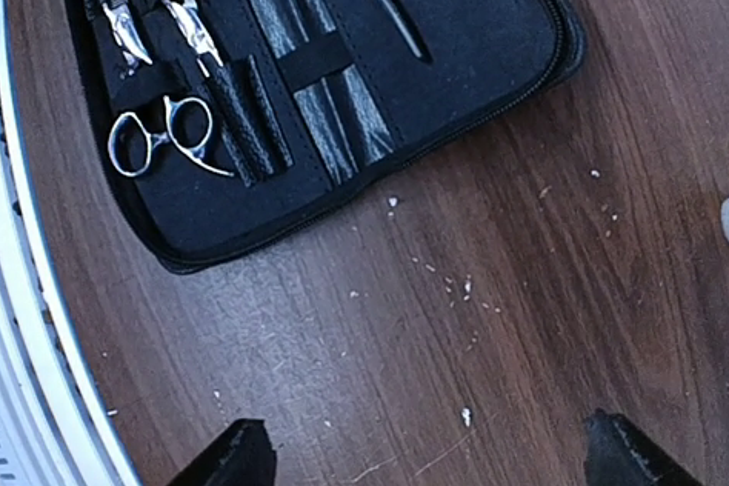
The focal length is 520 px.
Q1. Distance, please: fingertips to the scissors seen at [128, 122]. Answer in centimeters.
A1. Around 20.2 cm.

Q2. Quick one: lateral offset from the jaws to the black case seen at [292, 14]? Answer in centimeters.
A2. Left: 5.9 cm.

Q3. vertical offset, wrist-cam image, gripper line to the black case
Answer in centimeters.
A3. Up: 6.1 cm.

